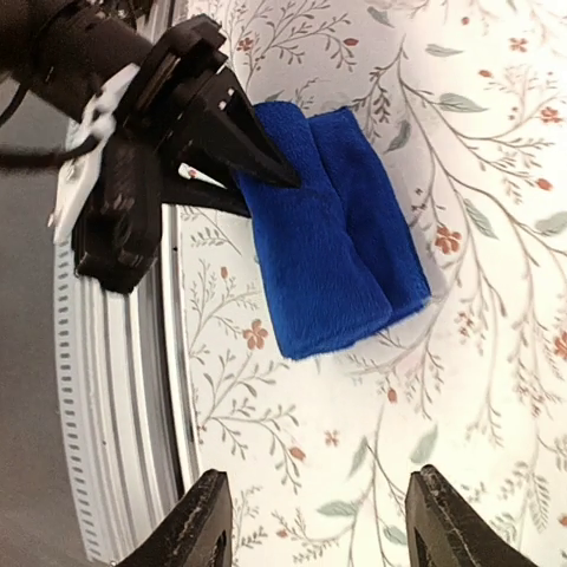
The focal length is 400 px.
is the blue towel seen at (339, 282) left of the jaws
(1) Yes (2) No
(2)
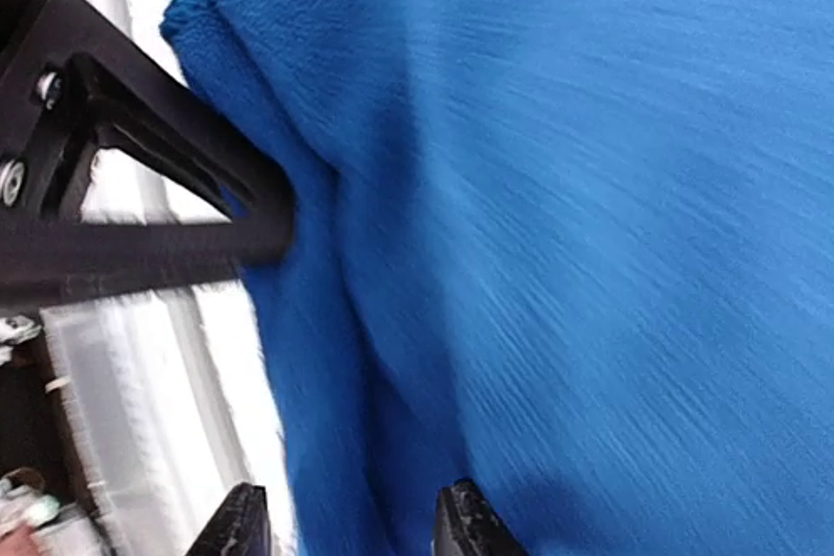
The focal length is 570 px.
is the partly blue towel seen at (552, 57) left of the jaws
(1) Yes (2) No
(2)
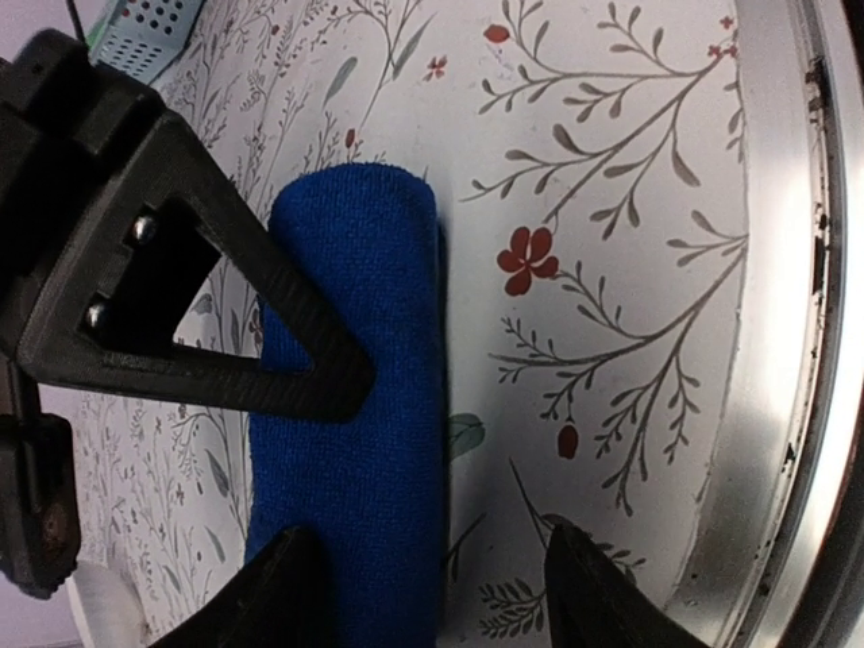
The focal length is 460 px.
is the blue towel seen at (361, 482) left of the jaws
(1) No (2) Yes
(2)
